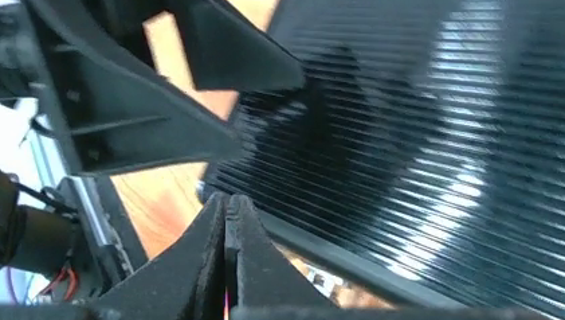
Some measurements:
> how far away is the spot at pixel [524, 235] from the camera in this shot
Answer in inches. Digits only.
7.7
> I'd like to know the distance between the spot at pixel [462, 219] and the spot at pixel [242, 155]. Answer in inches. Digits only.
3.6
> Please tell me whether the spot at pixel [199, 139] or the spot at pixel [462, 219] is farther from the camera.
spot at pixel [199, 139]
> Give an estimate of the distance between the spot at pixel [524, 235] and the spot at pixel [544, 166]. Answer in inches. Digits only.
1.0
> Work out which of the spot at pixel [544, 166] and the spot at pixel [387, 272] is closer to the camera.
spot at pixel [544, 166]
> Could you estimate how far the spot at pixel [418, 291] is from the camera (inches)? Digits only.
8.6
